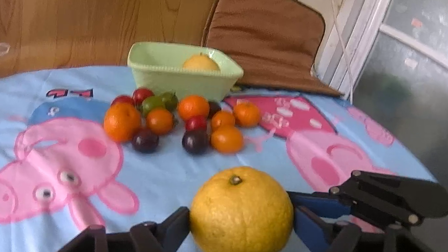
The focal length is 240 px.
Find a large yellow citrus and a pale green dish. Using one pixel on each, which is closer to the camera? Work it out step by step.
Large yellow citrus: pixel (241, 214), depth ≈ 12.8 cm
Pale green dish: pixel (162, 74), depth ≈ 29.1 cm
Compare the depths: 12.8 < 29.1
Closer to the camera: large yellow citrus
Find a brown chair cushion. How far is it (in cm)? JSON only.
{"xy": [265, 29], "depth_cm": 55.3}
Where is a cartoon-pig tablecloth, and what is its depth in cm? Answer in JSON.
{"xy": [61, 159], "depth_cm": 18.1}
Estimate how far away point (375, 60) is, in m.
0.602
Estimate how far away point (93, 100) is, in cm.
27.6
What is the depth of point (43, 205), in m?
0.139
